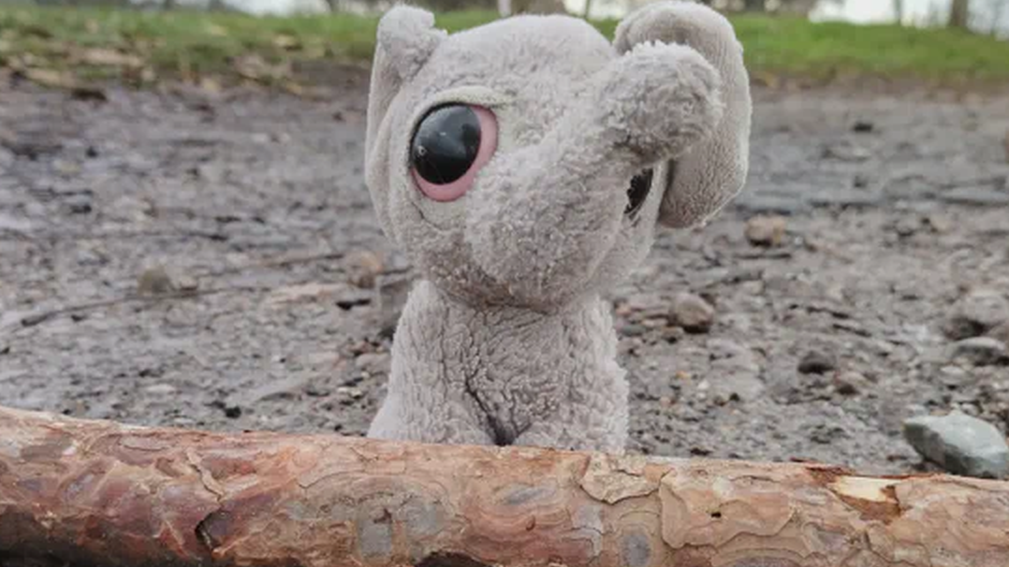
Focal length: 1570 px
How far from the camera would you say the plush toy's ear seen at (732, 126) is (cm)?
About 47.6 centimetres
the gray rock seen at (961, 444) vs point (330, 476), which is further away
The gray rock seen at (961, 444)
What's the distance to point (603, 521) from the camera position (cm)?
About 42.0 centimetres
